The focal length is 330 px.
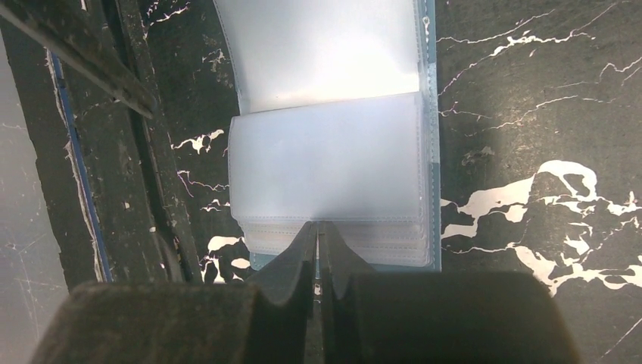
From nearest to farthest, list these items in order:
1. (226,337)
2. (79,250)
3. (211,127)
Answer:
(226,337) < (211,127) < (79,250)

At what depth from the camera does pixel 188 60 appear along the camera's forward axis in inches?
7.85

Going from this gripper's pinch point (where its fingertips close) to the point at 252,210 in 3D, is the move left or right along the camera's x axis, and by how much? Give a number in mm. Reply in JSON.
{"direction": "left", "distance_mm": 27}

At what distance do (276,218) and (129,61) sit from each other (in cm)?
15.9

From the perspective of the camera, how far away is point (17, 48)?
26.6 centimetres

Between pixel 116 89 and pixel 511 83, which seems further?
pixel 511 83

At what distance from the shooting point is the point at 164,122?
0.705ft

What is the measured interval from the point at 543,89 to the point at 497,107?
1.7 cm

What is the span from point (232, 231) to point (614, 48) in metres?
0.199

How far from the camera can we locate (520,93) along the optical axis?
0.133 metres

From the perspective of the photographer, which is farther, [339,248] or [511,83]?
[511,83]

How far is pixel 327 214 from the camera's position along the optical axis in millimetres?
150

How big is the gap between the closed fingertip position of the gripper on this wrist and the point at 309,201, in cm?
1.1

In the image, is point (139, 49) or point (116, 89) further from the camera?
point (139, 49)

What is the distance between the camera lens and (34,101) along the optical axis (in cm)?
26.6

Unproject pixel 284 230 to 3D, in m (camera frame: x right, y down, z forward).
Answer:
(-0.018, 0.022, 0.163)

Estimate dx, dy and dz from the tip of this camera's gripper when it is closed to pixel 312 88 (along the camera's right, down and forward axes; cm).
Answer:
(0.3, -6.4, 0.7)

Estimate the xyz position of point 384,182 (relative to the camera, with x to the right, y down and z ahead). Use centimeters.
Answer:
(2.7, -0.1, 13.8)

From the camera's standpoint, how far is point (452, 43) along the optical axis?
14.1 centimetres

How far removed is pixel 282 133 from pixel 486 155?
92 mm

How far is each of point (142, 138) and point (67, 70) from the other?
0.300 feet

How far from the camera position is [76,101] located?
0.248 m

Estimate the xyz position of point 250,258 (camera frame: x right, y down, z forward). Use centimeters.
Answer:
(-4.3, 4.4, 19.6)

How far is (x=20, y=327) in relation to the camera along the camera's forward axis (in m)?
0.322

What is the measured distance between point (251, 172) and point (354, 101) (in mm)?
61

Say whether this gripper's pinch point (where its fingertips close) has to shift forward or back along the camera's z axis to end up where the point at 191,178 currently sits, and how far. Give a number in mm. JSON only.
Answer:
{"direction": "forward", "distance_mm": 61}

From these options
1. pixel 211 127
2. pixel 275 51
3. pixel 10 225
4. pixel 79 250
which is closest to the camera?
pixel 275 51
